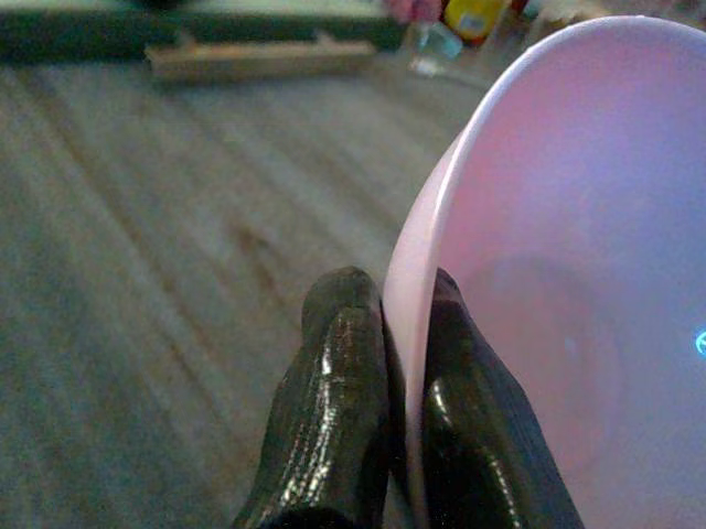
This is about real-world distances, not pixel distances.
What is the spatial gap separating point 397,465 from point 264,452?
0.019 meters

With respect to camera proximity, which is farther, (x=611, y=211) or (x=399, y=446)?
(x=611, y=211)

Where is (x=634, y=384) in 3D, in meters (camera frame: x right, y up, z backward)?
(0.093, -0.041, -0.146)

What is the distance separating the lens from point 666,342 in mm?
144

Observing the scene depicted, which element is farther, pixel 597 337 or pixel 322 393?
pixel 597 337

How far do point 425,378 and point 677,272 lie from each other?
0.400ft

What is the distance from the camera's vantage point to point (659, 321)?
14.5 cm

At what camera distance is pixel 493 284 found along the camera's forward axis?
132 millimetres

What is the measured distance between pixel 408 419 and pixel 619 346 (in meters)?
0.120

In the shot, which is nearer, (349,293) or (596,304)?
(349,293)

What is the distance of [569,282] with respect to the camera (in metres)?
0.144

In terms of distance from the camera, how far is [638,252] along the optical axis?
0.141 metres

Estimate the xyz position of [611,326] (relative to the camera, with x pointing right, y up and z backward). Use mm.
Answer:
(87, -23, -149)

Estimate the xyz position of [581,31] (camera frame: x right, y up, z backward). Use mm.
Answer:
(38, 38, -74)

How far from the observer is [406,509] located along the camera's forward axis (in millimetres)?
61

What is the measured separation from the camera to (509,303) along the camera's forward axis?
0.136 meters

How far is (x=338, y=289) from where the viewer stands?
7.5 cm

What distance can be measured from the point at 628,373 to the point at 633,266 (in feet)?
0.117

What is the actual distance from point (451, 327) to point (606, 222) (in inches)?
3.80

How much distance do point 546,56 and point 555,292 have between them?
8.9 centimetres

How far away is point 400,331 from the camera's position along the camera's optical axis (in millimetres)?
66
